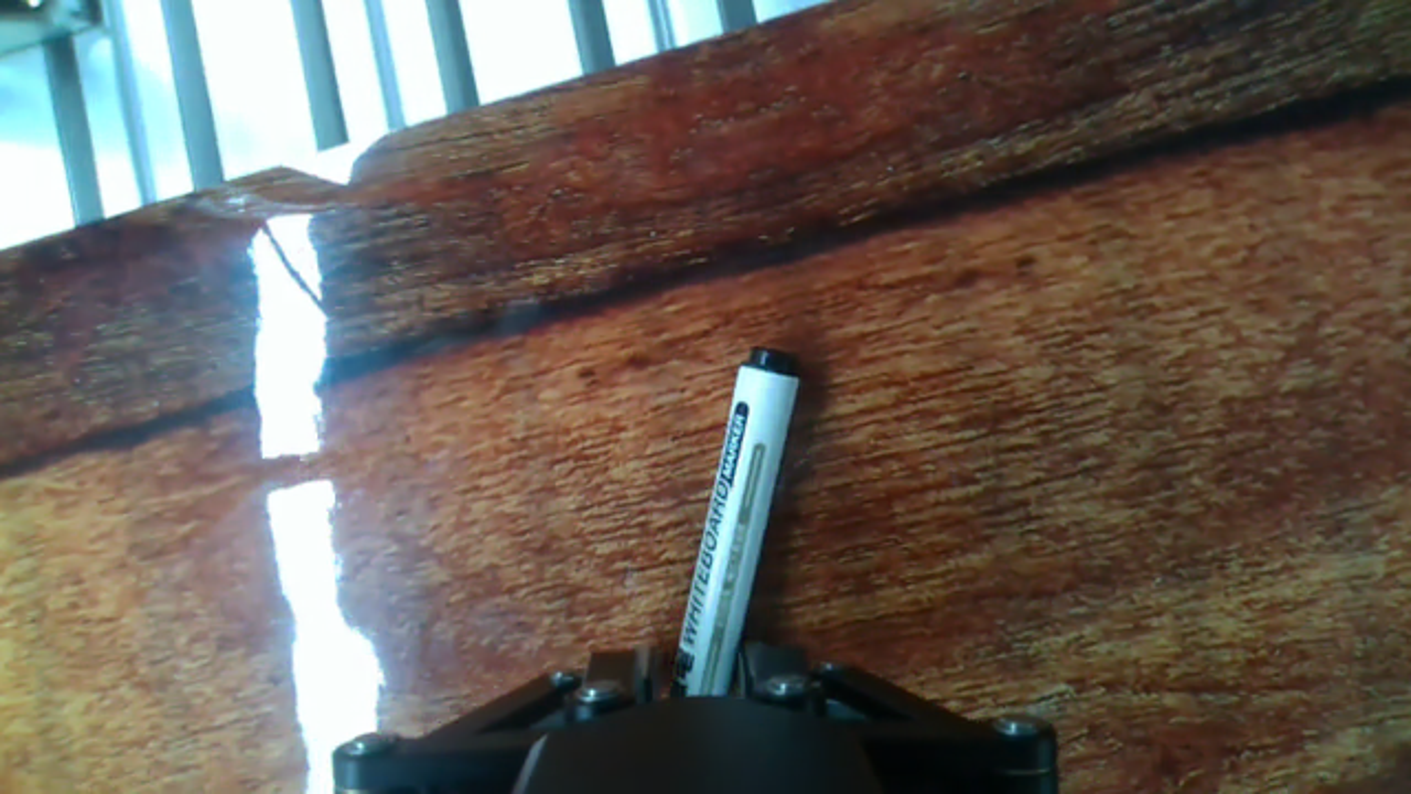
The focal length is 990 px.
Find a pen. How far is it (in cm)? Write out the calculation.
Pixel: (766, 382)
Edge pixels: (707, 518), (763, 531)
Span in pixels = √((763 − 707)² + (531 − 518)²) = 57 px
Actual span ≈ 1.5 cm
Distance = focal length × actual span / span in pixels = 990 × 1.5 / 57 = 26.1 cm
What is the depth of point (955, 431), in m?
0.26
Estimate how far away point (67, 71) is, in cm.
29.6
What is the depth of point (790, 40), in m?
0.26
